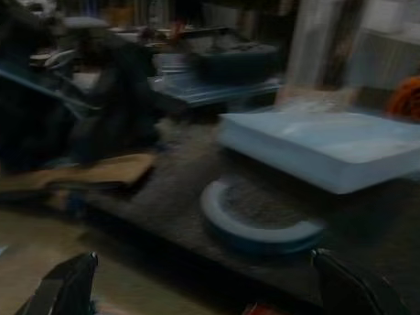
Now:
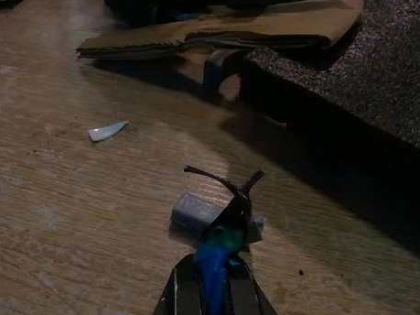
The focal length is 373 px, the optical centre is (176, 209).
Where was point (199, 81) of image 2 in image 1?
[62, 209]
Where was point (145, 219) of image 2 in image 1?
hidden
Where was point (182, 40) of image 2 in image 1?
[42, 187]
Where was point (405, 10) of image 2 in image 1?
[182, 158]
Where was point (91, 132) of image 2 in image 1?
out of view
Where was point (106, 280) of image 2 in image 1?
out of view
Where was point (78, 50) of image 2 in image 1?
out of view
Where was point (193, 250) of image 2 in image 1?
out of view
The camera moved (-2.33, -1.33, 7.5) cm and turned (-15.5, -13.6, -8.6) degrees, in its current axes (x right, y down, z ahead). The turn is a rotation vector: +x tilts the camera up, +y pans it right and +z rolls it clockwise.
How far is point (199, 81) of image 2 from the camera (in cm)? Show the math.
Match in image 1: (62, 209)
Lens distortion: small
Corrected for the turn = (62, 209) rotated by (15.5, 13.6, 8.6) degrees = (160, 97)
Shift in x = 160 - 199 = -39 px
Pixels from centre = 160 - 176 = -16 px
Depth = (focal length · move right - pixels from centre · move ahead) / shift = (373 · (-2.33) - (-16) · 7.5) / (-39) = (-869.09 - (-120)) / (-39) = -749.09 / (-39) = 19.2 cm
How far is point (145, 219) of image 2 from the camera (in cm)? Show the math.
Match in image 1: hidden, so can't triangulate
Depth by eye ≈ 13.6 cm
